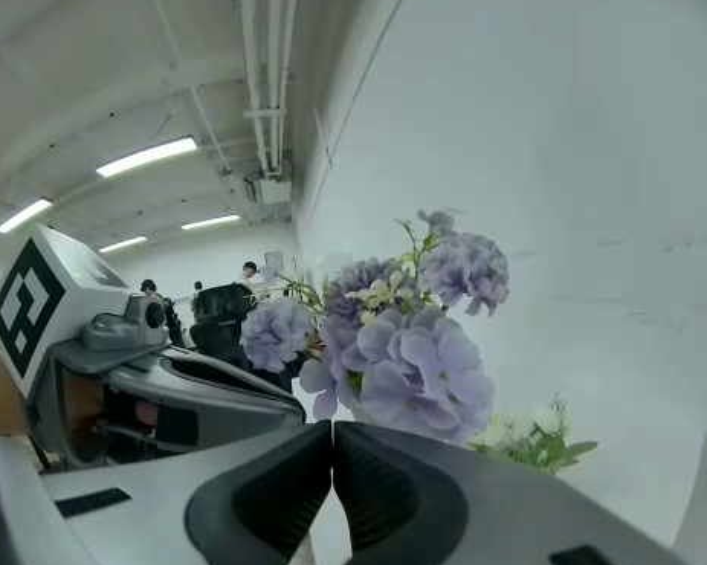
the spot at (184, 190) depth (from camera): 4.04m.
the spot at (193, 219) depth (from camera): 4.88m.
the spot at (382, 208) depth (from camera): 1.33m.
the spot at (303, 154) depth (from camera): 3.25m.
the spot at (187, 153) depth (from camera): 3.12m.
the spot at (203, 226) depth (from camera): 5.19m.
